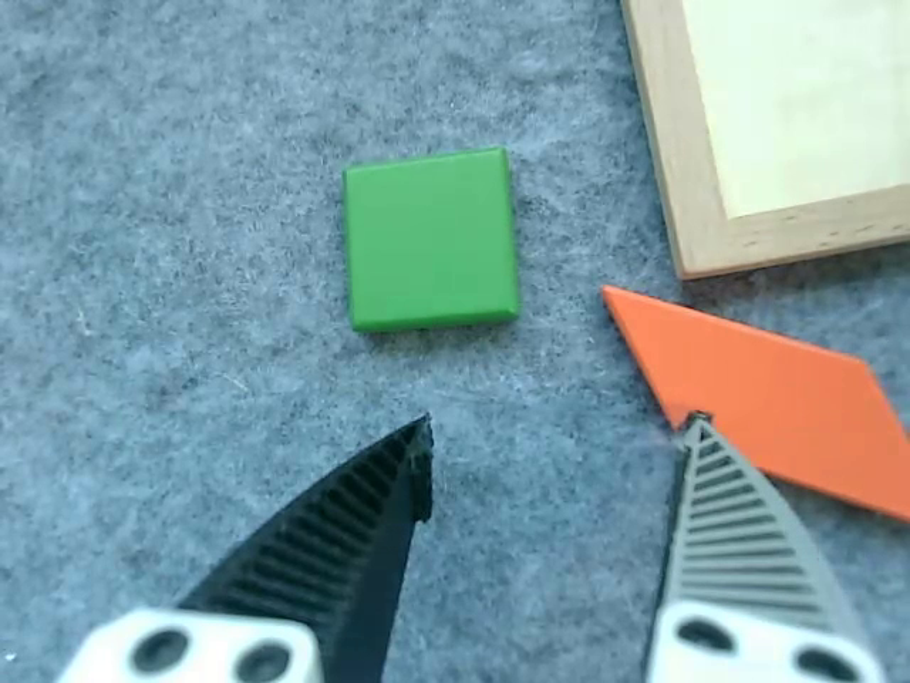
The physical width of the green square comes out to 3.4 cm.
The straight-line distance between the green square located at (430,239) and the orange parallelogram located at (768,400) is 7.0 cm.
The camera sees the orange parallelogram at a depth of 11.7 cm.
